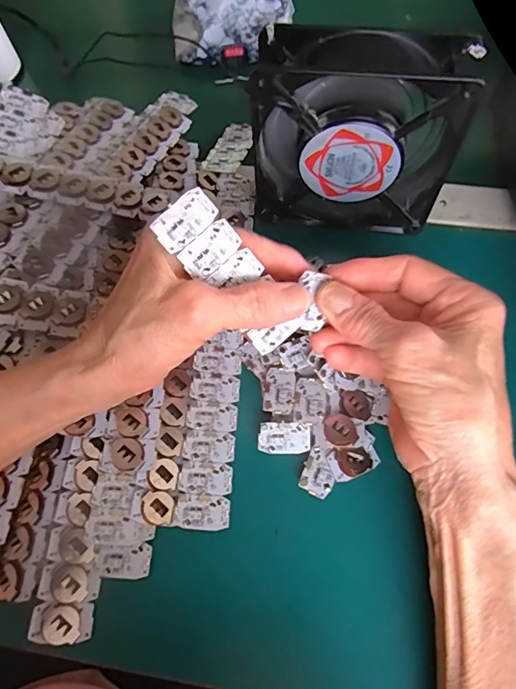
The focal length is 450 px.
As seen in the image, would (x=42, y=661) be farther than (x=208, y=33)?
No

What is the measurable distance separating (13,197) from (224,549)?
0.858 ft

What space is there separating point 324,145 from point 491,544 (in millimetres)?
225

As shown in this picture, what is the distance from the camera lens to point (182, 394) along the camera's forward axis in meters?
0.275

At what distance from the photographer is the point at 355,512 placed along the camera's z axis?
25.2 cm

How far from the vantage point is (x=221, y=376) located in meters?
0.284

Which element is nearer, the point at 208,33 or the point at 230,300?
the point at 230,300

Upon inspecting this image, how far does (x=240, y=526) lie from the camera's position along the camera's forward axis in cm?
25.4

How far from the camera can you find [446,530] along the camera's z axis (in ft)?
0.644

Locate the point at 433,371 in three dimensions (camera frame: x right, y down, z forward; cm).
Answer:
(7.5, 1.2, 19.0)

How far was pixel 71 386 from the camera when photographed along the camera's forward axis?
214 millimetres

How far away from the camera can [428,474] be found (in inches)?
7.91

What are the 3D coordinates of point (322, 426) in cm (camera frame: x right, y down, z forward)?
(3.7, 4.8, 26.0)

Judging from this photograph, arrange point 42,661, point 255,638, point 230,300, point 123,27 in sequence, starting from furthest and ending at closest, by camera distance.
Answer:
point 123,27
point 42,661
point 255,638
point 230,300

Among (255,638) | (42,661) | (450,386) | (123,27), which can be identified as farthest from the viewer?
(123,27)

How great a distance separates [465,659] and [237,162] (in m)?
0.341

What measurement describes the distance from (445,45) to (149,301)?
213mm

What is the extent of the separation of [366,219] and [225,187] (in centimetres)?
10.9

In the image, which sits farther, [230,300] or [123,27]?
[123,27]

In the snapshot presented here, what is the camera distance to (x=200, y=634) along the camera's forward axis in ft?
0.788

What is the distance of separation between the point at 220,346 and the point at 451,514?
163 mm

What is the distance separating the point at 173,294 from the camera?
0.204 m

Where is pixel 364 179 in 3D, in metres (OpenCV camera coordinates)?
(0.068, -0.106, 0.286)
